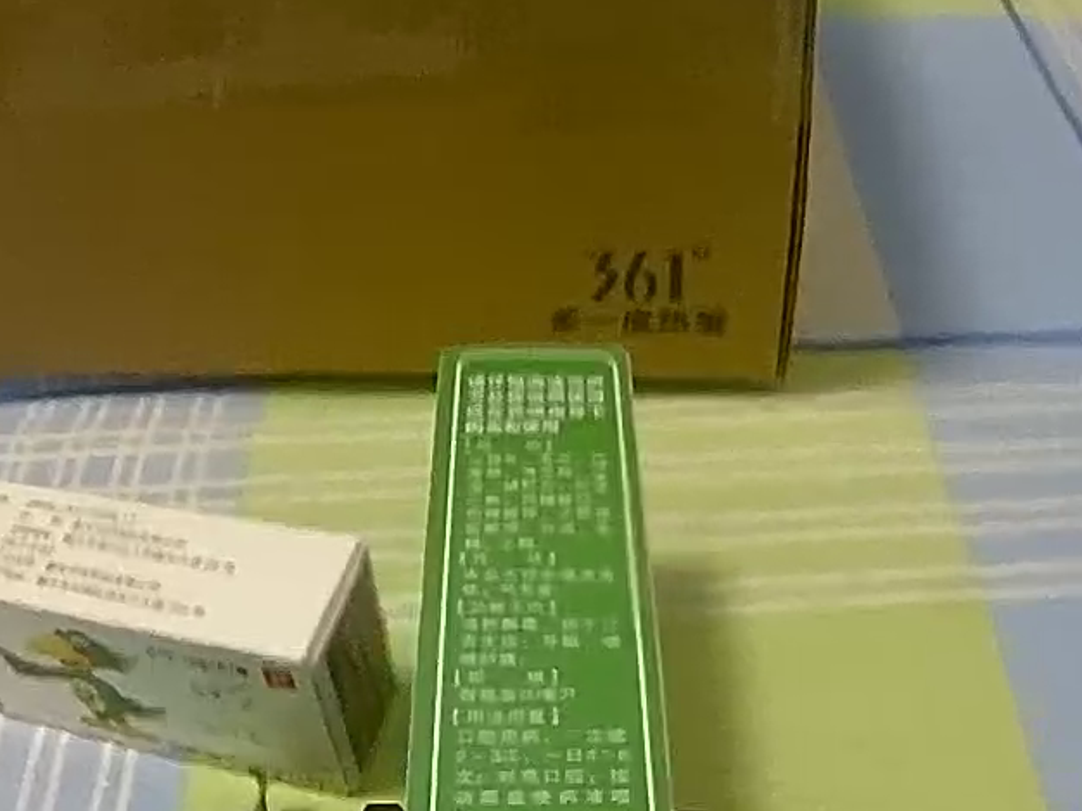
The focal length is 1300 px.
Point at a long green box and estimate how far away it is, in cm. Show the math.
Pixel: (541, 685)
Edge pixels: (407, 766), (669, 766)
Apparent size = 669 - 407 = 262 px
True size ≈ 2.6 cm
Depth = focal length * true size / apparent size = 1300 * 2.6 / 262 = 12.9 cm
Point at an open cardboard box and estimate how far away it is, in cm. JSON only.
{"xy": [196, 97], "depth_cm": 23.2}
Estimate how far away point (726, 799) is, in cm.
21.0
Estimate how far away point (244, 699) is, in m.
0.201
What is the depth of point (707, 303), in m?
0.261
